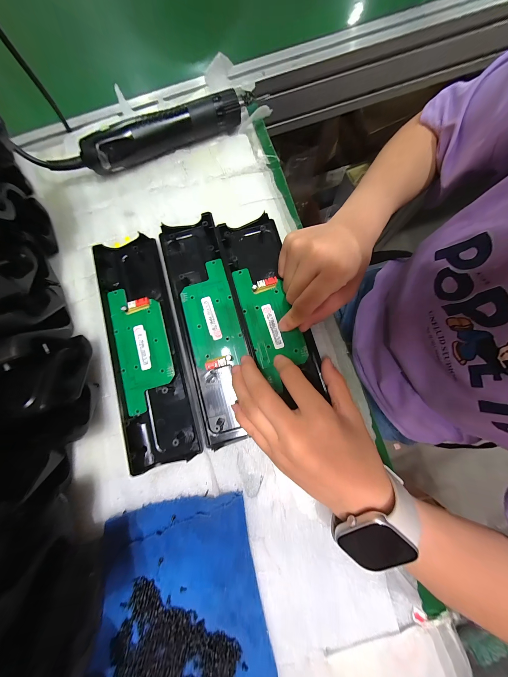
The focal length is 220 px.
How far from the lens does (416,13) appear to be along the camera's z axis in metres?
0.305

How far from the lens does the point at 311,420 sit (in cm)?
15.9

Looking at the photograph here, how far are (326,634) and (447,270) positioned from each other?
35.0cm

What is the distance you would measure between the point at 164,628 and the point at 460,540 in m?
0.262

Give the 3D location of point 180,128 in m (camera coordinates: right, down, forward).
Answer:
(-0.089, -0.254, 0.268)

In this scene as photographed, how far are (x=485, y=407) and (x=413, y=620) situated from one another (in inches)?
7.83

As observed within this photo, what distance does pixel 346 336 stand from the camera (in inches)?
16.01

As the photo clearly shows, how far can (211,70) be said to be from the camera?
0.288 metres

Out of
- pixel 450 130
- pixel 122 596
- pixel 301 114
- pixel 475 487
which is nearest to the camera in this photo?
pixel 122 596

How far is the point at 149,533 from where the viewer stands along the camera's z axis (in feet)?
0.694

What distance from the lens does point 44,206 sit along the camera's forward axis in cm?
28.1

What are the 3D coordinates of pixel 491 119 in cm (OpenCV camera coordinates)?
(20.5, -18.9, 19.1)

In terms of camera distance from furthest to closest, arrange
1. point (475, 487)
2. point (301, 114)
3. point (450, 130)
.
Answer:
1. point (475, 487)
2. point (301, 114)
3. point (450, 130)

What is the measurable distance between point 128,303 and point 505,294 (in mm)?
344

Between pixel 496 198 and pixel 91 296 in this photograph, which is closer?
pixel 496 198

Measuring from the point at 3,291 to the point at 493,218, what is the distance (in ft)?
1.402

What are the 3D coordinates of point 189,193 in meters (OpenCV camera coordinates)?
(-0.081, -0.182, 0.278)

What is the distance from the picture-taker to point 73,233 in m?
0.275

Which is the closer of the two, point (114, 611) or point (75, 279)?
point (114, 611)

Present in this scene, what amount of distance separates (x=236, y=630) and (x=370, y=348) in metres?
0.358

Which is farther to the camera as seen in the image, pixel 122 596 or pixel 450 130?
pixel 450 130

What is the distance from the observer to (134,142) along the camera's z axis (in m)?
0.264

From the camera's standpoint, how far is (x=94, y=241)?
272 mm
